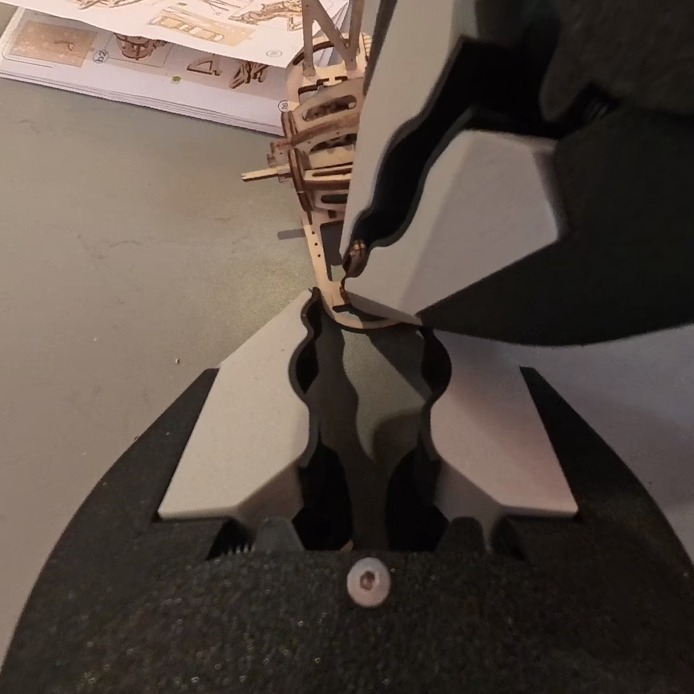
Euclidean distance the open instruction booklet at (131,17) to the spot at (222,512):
21 centimeters
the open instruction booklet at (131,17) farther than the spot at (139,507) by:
9 centimeters
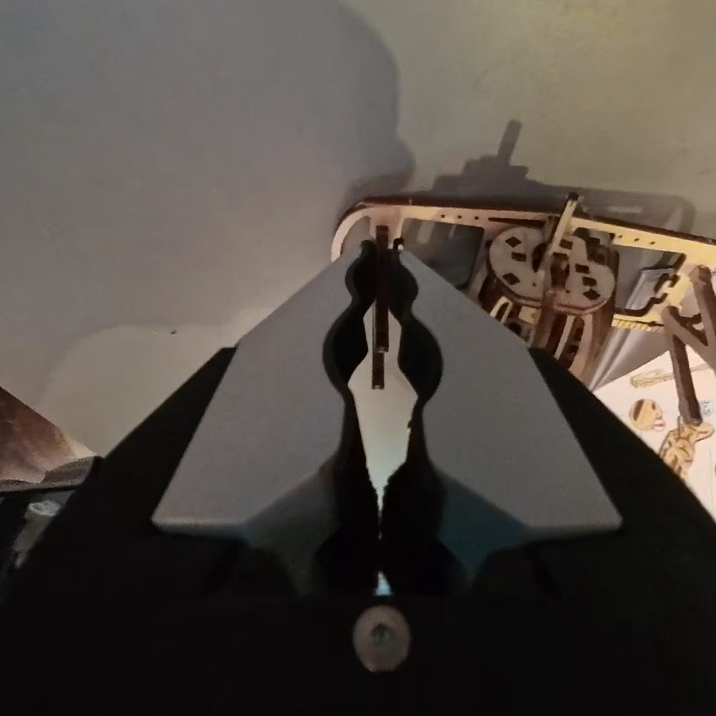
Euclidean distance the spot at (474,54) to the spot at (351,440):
10 centimeters
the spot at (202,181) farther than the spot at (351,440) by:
6 centimeters
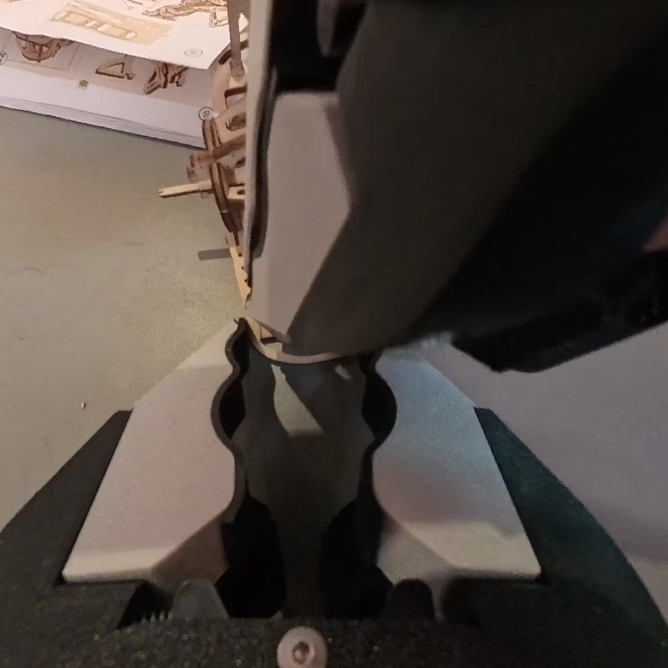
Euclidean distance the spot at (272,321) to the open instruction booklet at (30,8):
18 centimeters
